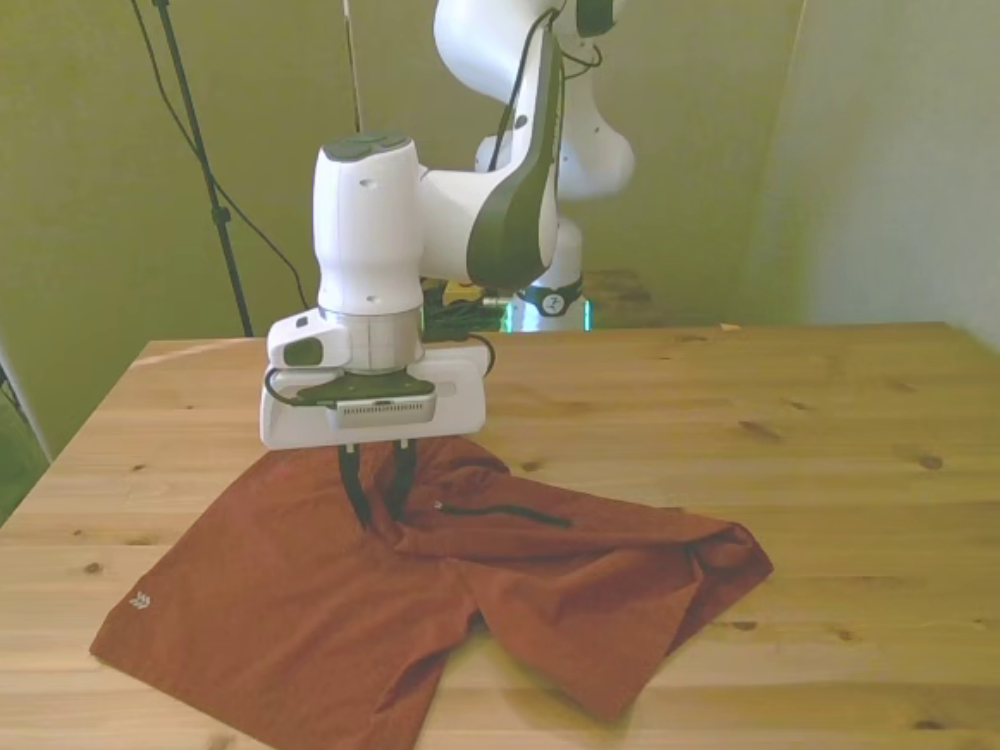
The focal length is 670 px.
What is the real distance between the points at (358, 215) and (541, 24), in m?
0.29
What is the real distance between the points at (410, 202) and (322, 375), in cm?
15.6
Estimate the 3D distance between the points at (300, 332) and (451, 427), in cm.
16.1
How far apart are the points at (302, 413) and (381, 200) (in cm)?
19.3
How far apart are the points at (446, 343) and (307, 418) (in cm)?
13.7
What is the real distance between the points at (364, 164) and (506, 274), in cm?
14.6
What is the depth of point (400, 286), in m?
0.52
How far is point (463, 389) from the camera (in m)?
0.59
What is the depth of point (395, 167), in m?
0.49
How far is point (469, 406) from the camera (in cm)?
59.9
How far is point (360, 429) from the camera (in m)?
0.58
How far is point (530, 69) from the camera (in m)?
0.59
